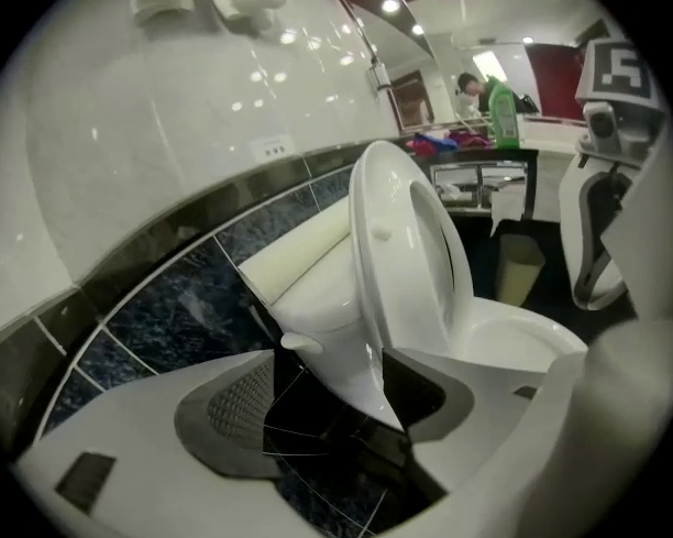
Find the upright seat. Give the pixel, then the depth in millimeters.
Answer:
(404, 232), 164 millimetres
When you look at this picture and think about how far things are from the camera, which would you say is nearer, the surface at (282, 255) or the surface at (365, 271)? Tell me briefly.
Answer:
The surface at (365, 271).
